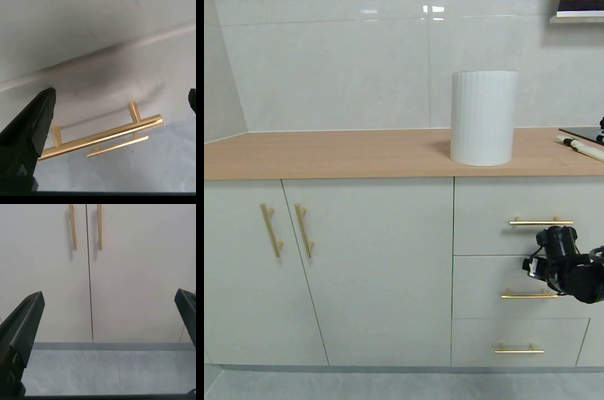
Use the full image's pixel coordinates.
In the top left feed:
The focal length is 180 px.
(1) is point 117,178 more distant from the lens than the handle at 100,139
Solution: yes
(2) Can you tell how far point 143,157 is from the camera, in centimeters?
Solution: 61.2 centimeters
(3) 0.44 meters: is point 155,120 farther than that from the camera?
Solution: no
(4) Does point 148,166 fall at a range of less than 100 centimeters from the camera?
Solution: yes
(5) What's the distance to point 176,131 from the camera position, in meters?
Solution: 0.605 meters
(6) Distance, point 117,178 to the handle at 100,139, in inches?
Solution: 18.5 inches
